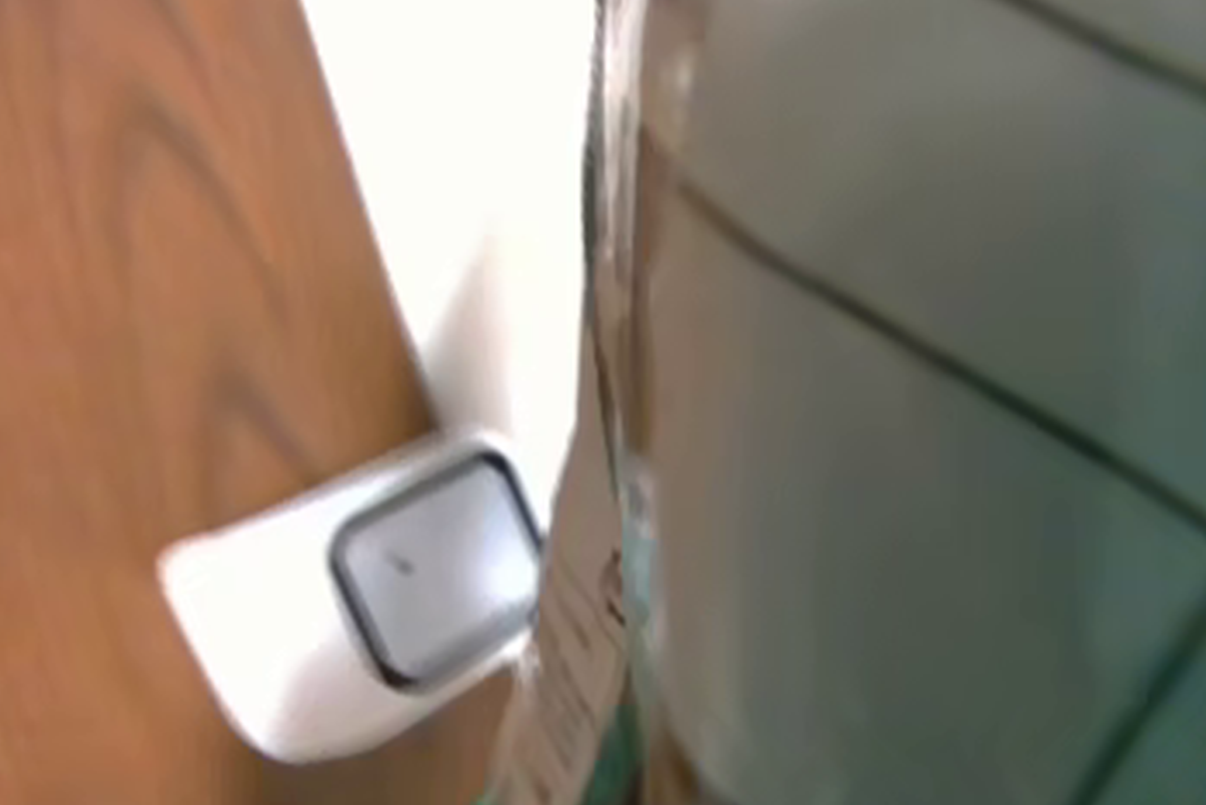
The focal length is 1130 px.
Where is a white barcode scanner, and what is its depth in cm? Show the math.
Location: (354, 599)
Endpoints: (321, 487), (417, 717)
Size in pixels = √((417 - 321)² + (717 - 487)²) = 249 px
Real size ≈ 9.1 cm
Distance = focal length · real size / size in pixels = 1130 · 9.1 / 249 = 41.3 cm
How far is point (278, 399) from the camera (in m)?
0.471
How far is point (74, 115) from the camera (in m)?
0.421
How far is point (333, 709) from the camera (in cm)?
39.8
